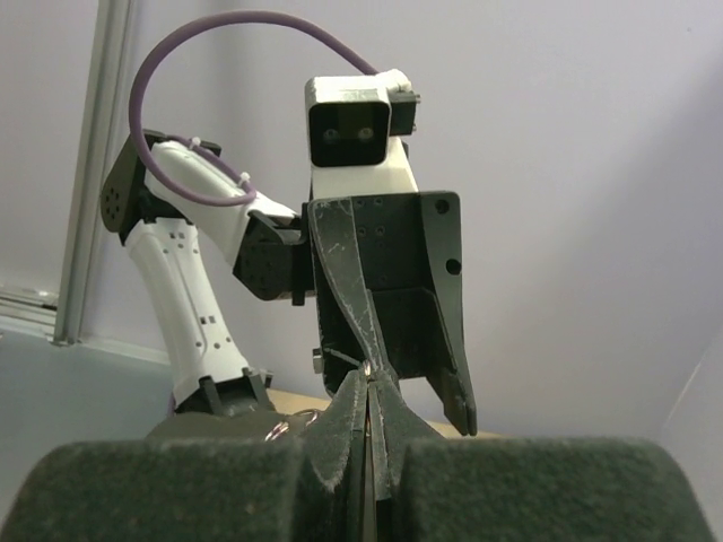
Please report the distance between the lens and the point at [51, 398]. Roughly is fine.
61 cm.
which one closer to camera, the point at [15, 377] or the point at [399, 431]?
The point at [399, 431].
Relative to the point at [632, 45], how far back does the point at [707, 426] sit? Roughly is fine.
11 cm.
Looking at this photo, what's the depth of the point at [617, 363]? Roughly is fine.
86 cm.
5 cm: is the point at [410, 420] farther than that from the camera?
Yes.
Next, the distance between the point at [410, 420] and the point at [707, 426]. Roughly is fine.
96 cm.
